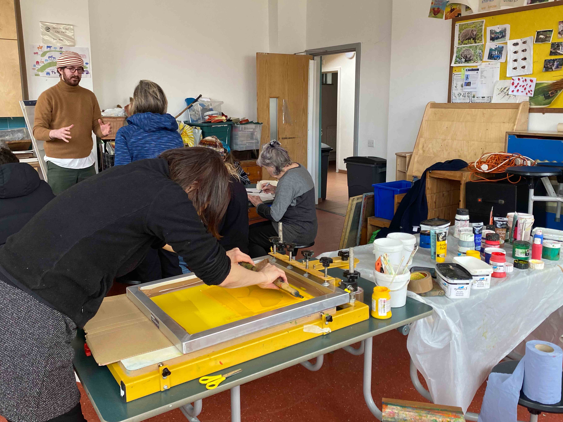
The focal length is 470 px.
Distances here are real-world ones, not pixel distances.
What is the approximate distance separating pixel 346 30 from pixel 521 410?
518cm

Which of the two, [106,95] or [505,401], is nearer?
[505,401]

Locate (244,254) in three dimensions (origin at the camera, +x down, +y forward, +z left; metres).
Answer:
(0.16, 1.75, 0.14)

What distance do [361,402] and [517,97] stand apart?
10.8ft

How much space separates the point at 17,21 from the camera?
4.31 meters

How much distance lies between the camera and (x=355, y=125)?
624 centimetres

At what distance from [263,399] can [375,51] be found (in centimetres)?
475

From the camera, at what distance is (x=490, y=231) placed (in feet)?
7.68

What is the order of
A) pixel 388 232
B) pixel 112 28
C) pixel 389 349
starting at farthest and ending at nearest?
pixel 112 28
pixel 388 232
pixel 389 349

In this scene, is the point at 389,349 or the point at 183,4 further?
the point at 183,4

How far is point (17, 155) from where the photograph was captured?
445 cm

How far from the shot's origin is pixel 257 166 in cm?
614

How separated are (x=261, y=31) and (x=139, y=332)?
5980 millimetres

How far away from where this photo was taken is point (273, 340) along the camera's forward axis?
4.51 feet

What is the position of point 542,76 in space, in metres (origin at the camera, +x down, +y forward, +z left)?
(-1.16, 4.04, -2.25)

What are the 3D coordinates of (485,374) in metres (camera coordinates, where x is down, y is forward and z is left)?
(0.66, 1.90, -0.82)

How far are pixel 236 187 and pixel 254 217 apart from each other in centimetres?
158

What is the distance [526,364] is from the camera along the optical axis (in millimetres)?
1541

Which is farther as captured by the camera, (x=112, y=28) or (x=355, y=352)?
(x=112, y=28)

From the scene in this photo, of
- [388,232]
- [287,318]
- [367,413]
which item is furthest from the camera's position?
[388,232]

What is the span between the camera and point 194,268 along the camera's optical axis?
126cm

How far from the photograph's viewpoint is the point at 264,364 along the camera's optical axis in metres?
1.32

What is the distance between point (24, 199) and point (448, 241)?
7.38 feet
